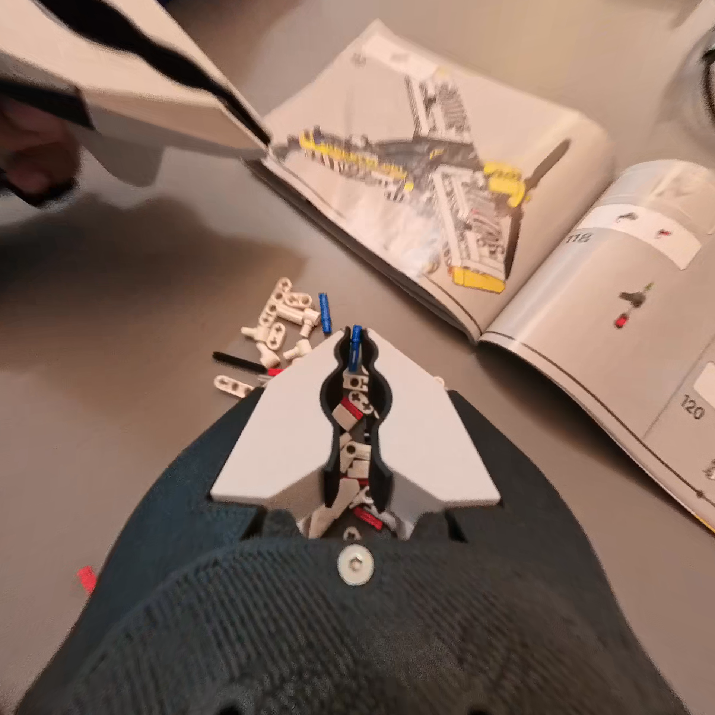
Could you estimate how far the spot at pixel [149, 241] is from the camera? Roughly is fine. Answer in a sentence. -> Judging by eye, the spot at pixel [149, 241] is 19 centimeters from the camera.
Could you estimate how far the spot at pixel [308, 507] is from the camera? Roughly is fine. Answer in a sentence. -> Judging by eye, the spot at pixel [308, 507] is 7 centimeters from the camera.
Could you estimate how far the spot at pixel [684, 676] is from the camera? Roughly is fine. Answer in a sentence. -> Judging by eye, the spot at pixel [684, 676] is 13 centimeters from the camera.
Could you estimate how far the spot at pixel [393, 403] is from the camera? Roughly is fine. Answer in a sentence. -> Judging by eye, the spot at pixel [393, 403] is 9 centimeters from the camera.
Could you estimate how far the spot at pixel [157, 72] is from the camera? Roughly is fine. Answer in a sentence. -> Judging by eye, the spot at pixel [157, 72] is 12 centimeters from the camera.
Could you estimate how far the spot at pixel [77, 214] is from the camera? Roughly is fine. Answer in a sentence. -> Judging by eye, the spot at pixel [77, 214] is 20 centimeters from the camera.
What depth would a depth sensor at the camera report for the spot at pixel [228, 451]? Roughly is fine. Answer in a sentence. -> The spot at pixel [228, 451] appears at a camera distance of 7 centimeters.
